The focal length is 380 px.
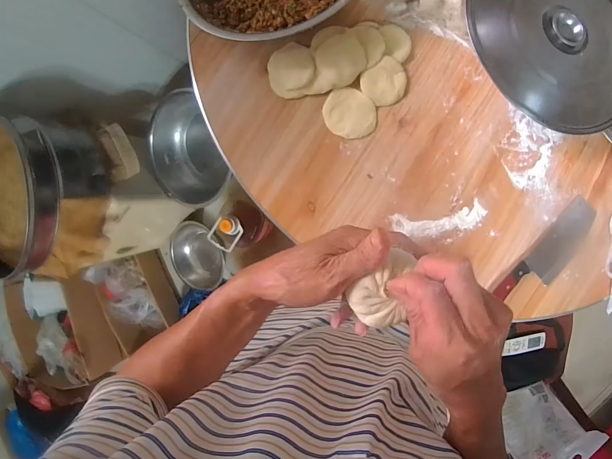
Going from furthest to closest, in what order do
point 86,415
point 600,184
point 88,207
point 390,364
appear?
point 88,207, point 600,184, point 390,364, point 86,415

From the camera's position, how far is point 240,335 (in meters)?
0.35

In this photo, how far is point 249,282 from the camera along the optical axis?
1.071 feet

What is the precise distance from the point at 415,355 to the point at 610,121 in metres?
0.58

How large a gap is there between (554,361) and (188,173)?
4.233 feet

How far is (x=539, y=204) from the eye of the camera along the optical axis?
2.008 ft

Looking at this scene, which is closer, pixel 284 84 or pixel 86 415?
pixel 86 415

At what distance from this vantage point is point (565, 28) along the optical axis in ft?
1.56

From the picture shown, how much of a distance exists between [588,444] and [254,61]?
118.3 centimetres

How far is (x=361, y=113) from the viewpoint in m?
0.65

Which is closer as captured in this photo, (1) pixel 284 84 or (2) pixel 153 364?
(2) pixel 153 364

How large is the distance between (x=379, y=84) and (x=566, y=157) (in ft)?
1.26

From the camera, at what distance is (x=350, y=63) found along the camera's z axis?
629 millimetres

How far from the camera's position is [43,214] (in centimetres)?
67.8

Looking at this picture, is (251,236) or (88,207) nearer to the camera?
(88,207)

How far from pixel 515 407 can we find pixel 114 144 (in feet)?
4.36

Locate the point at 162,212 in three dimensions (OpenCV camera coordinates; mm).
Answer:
(-557, -58, 1418)

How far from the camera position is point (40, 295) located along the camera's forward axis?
4.209 feet

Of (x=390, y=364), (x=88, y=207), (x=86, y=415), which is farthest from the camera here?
(x=88, y=207)

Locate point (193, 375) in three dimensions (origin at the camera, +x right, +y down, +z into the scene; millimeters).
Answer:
(-113, 145, 349)

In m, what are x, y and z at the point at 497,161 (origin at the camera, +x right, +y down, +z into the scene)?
(0.342, -0.118, 0.619)

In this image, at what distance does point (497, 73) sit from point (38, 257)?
3.234 ft

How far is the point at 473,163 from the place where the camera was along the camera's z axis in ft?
2.06
